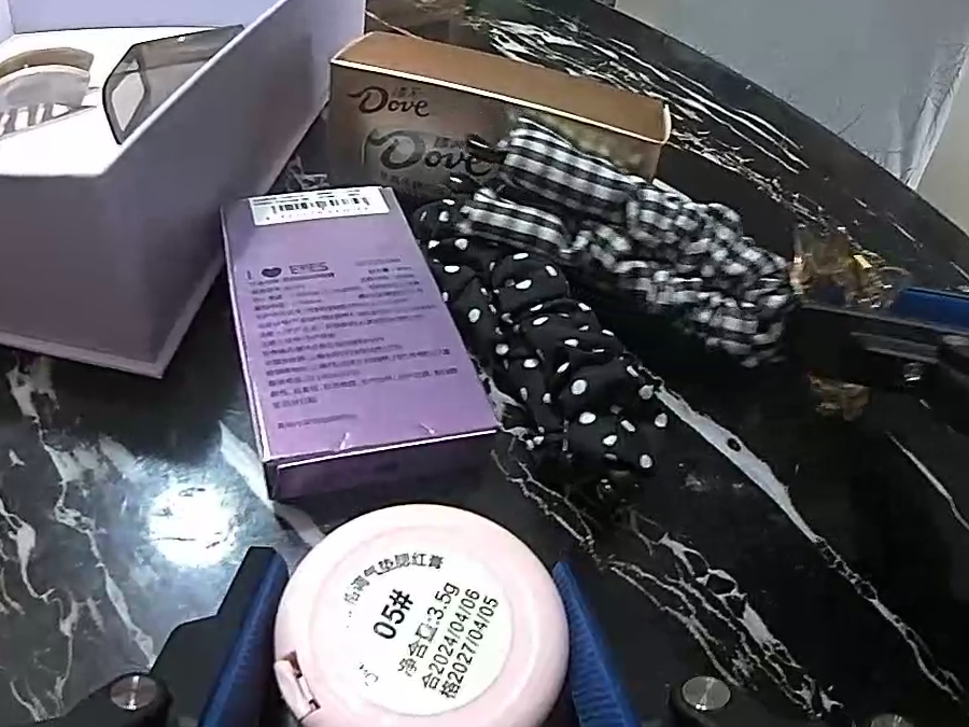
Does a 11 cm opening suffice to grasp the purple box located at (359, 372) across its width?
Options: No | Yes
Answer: Yes
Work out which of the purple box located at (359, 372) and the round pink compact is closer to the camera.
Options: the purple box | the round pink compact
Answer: the round pink compact
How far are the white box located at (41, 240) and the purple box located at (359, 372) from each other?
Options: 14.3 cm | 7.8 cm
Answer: 7.8 cm
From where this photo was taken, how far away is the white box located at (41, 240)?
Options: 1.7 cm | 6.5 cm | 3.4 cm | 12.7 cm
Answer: 12.7 cm
